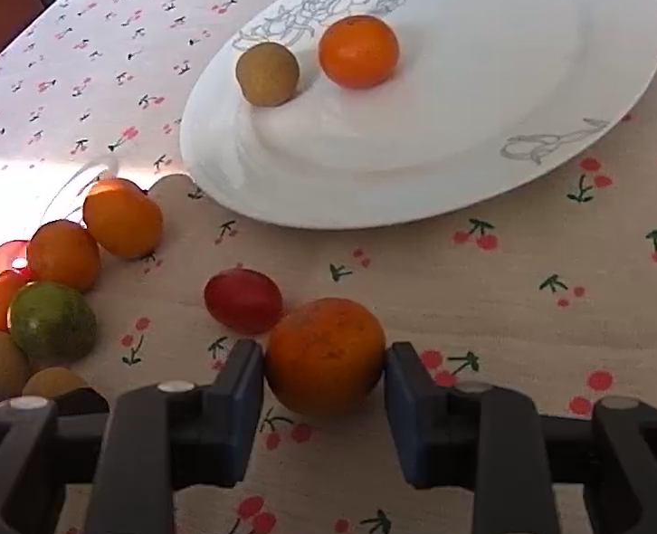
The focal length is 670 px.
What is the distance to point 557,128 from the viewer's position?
0.673 feet

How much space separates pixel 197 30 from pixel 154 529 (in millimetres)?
369

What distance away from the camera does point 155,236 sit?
0.833 ft

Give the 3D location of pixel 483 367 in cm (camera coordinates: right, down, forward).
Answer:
(4.2, 2.7, 17.8)

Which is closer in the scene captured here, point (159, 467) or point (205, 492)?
point (159, 467)

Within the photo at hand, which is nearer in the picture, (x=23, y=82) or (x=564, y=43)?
(x=564, y=43)

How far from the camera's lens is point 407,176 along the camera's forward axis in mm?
223

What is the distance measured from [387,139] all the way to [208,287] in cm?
8.7

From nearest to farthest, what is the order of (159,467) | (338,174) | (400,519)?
(159,467) → (400,519) → (338,174)

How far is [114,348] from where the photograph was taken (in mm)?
233

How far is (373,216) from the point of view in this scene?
208 millimetres

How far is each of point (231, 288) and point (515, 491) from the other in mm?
150

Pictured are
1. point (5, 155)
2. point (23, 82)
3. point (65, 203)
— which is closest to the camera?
point (65, 203)

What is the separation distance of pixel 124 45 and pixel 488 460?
1.304 ft

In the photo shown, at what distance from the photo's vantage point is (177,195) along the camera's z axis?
28.0 cm

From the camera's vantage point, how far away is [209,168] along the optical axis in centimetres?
25.7

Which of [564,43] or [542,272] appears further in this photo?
[564,43]

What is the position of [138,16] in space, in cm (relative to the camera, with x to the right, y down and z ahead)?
(-13.2, -17.2, 43.1)

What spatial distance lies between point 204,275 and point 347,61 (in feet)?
0.34

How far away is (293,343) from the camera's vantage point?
0.14 metres

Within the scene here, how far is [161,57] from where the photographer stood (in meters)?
0.38

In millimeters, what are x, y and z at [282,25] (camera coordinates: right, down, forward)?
(-23, -121, 323)

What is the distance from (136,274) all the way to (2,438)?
17.8 centimetres
